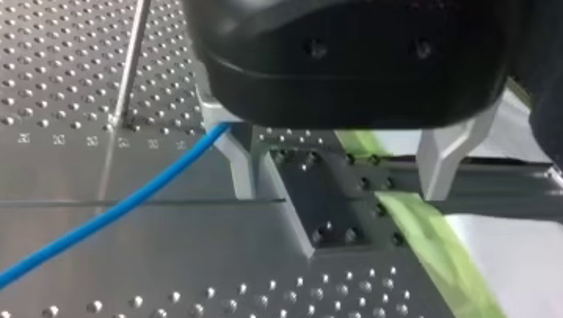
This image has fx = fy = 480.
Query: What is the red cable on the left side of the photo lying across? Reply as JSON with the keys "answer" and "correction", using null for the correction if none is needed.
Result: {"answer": "a grey metal surface", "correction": "the cable is blue, not red"}
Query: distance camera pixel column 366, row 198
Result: About 39.5 cm.
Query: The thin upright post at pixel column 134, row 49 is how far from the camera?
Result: About 31.6 cm.
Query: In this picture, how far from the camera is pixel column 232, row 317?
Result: About 26.9 cm.
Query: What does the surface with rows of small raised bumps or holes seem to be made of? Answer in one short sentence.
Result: It seems to be made of metal.
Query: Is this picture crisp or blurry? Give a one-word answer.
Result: Blurry
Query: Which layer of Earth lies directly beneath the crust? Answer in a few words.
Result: The mantle
